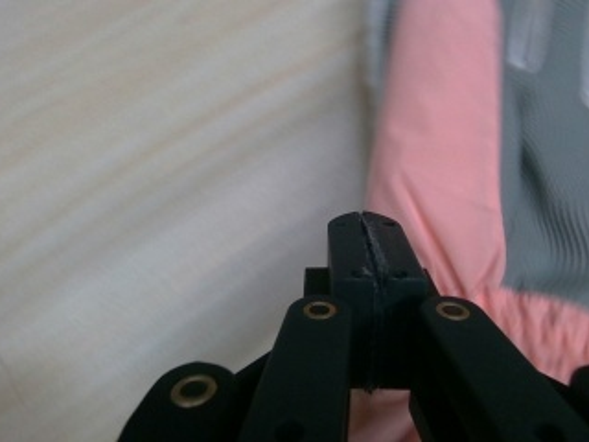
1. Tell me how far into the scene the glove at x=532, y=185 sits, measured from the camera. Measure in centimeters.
14.9 centimeters
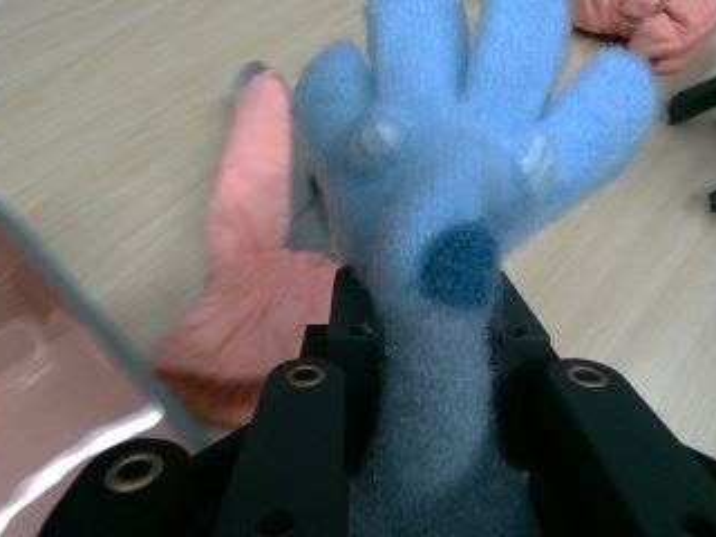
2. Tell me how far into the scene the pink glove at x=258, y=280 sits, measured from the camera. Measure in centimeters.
21.1 centimeters
